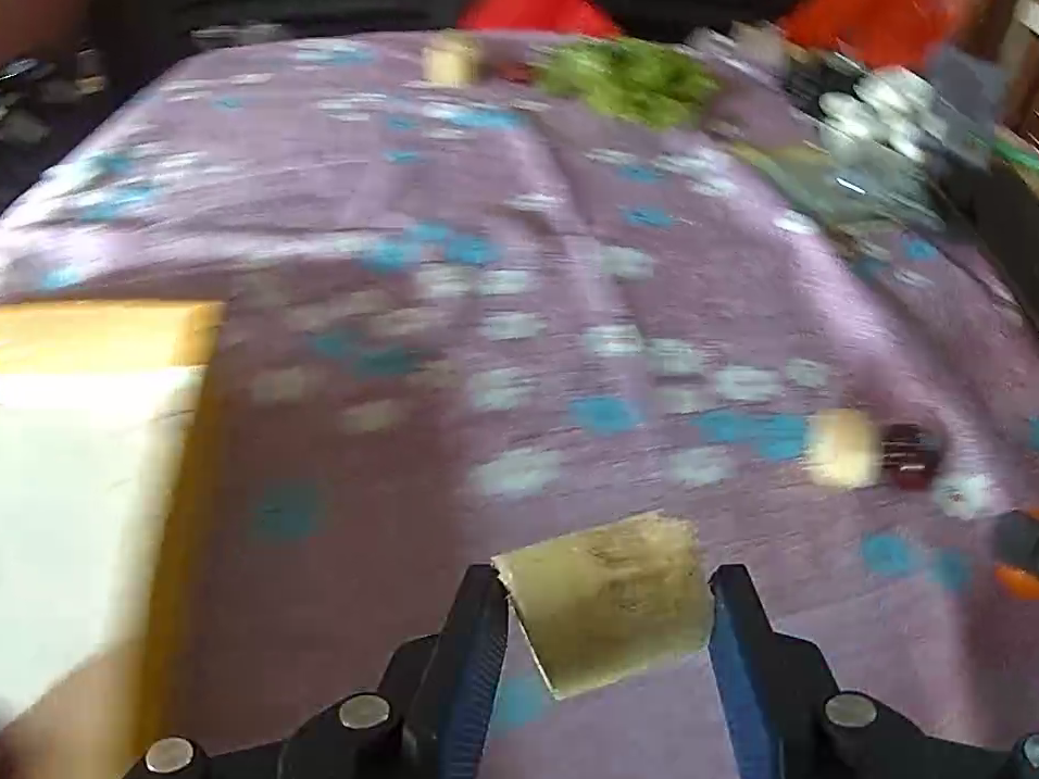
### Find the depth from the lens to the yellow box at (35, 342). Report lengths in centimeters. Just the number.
20.4

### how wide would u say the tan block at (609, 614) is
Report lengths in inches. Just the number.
1.3

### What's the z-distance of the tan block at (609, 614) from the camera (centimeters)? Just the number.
10.8

